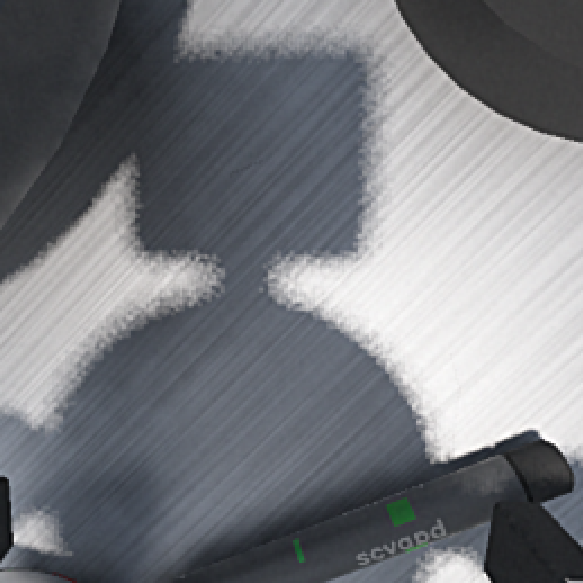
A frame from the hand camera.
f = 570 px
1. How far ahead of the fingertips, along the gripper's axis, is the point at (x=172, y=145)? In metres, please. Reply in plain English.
Counting only the direction the gripper points, the point at (x=172, y=145) is ahead of the jaw tips by 0.030 metres.
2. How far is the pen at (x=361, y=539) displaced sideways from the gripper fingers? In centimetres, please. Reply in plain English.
Taken left-right from the claw, the pen at (x=361, y=539) is located 2.1 centimetres to the right.
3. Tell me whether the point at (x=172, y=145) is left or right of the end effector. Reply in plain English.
The point at (x=172, y=145) is positioned to the gripper's left.
